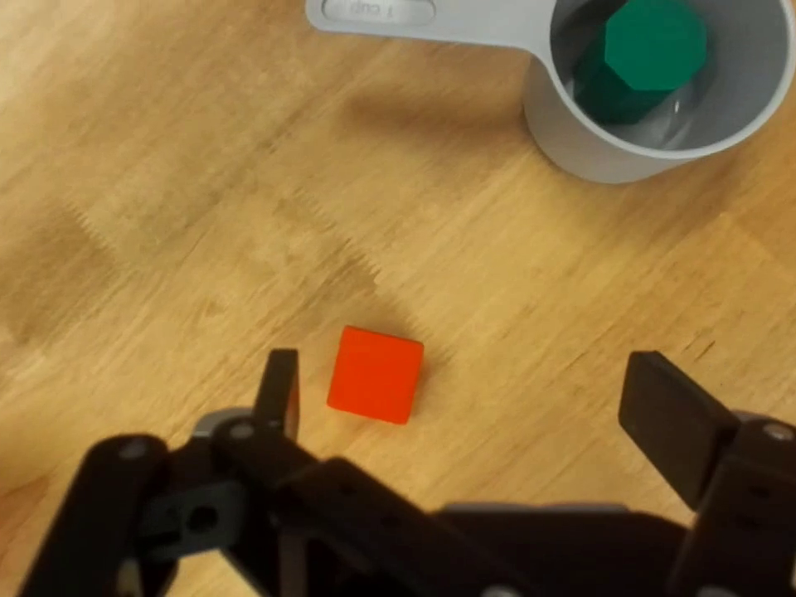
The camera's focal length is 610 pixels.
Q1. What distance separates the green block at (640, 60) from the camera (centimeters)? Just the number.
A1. 23.1

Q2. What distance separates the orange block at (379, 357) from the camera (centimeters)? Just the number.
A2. 23.6

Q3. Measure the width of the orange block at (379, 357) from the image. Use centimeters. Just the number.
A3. 3.2

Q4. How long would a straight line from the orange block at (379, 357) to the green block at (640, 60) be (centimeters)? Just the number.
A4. 15.0

